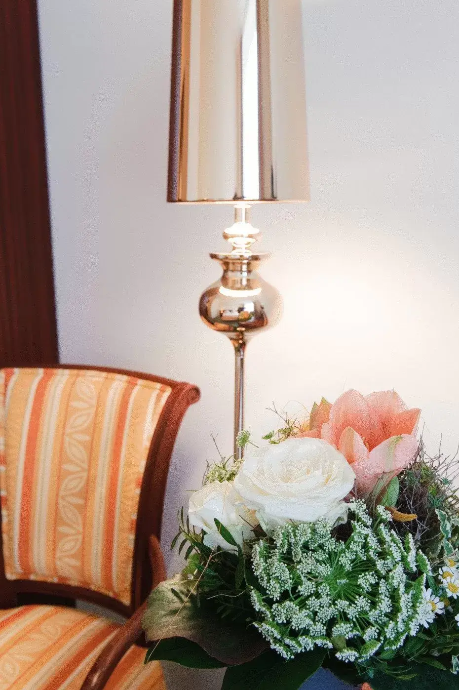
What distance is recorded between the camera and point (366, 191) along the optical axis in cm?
115

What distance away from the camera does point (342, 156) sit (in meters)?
1.16

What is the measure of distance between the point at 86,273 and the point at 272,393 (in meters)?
0.71

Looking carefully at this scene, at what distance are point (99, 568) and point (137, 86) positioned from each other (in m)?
1.14

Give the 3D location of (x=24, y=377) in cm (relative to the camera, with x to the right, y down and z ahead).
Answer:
(-48, 8, 145)

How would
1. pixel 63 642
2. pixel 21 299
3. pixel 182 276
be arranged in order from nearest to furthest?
pixel 63 642
pixel 182 276
pixel 21 299

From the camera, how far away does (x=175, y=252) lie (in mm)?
1499

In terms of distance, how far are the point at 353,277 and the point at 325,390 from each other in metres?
0.24

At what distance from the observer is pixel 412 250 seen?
111 centimetres

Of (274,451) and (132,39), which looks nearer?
(274,451)

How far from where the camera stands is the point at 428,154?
3.49 feet

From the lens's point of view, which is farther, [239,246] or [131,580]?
[131,580]

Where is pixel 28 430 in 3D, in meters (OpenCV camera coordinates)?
(-0.46, 0.20, 1.42)

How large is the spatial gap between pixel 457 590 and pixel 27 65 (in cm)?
168

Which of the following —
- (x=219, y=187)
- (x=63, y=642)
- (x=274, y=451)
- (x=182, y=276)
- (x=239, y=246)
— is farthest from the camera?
(x=182, y=276)

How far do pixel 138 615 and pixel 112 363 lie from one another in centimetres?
80

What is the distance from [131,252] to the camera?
5.30ft

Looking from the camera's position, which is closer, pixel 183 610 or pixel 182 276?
pixel 183 610

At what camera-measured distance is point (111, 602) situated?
4.50 feet

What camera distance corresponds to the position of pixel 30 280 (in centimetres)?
180

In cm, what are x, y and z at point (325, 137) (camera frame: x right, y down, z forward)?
(18, -39, 117)

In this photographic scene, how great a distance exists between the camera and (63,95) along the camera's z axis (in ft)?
5.58

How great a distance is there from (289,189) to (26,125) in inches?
43.3
